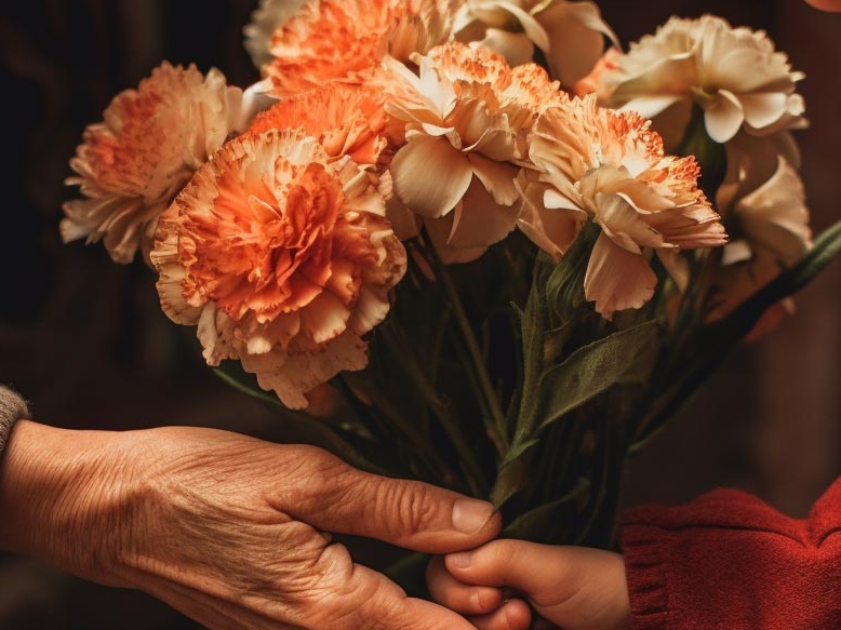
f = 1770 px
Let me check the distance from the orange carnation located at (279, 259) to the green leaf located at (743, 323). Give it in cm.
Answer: 18.2 cm
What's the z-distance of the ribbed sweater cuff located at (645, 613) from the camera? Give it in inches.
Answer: 22.3 in.
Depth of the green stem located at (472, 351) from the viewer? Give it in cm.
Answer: Roughly 56.5 cm from the viewpoint.
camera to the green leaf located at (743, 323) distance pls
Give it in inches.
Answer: Roughly 24.0 in from the viewpoint.
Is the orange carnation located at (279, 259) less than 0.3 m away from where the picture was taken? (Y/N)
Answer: N
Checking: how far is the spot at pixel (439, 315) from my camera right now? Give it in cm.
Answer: 57.4 cm or so.
